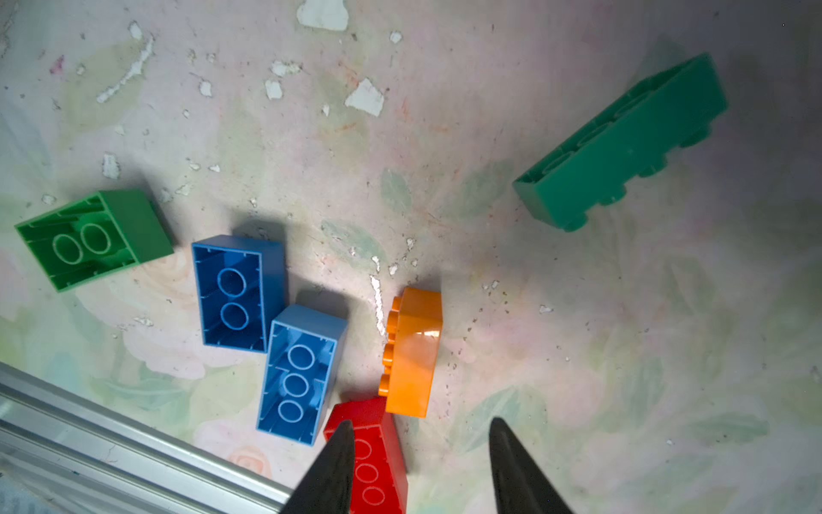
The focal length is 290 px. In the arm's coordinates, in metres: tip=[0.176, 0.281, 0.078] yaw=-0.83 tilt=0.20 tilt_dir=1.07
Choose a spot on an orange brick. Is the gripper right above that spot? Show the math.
Orange brick: at (415, 316)
Where the gripper would land: (421, 369)
Offset right in the image ≈ -0.004 m
Offset up in the image ≈ 0.022 m
Image right, in the arm's axes = (cos(yaw), sin(yaw)) = (cos(-0.83), sin(-0.83)) = (0.675, -0.738)
Image up, in the arm's axes = (-sin(yaw), cos(yaw)) = (0.738, 0.675)
Move = offset right · image right + offset up · image up = -0.004 · (0.675, -0.738) + 0.022 · (0.738, 0.675) = (0.014, 0.018) m
Target = tip + move = (0.176, 0.281) + (0.014, 0.018) = (0.190, 0.299) m
Length of the move = √(0.014² + 0.018²) = 0.023 m
Lined up (within 0.02 m)? 0.023 ≥ 0.02, so no
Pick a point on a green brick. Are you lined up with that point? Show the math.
Green brick: at (98, 236)
Where the gripper would land: (421, 369)
Offset right in the image ≈ -0.152 m
Offset up in the image ≈ 0.050 m
Image right, in the arm's axes = (cos(yaw), sin(yaw)) = (cos(-0.83), sin(-0.83)) = (0.675, -0.738)
Image up, in the arm's axes = (-sin(yaw), cos(yaw)) = (0.738, 0.675)
Move = offset right · image right + offset up · image up = -0.152 · (0.675, -0.738) + 0.050 · (0.738, 0.675) = (-0.066, 0.146) m
Target = tip + move = (0.176, 0.281) + (-0.066, 0.146) = (0.110, 0.427) m
Length of the move = √((-0.066)² + 0.146²) = 0.160 m
Lined up (within 0.02 m)? 0.160 ≥ 0.02, so no
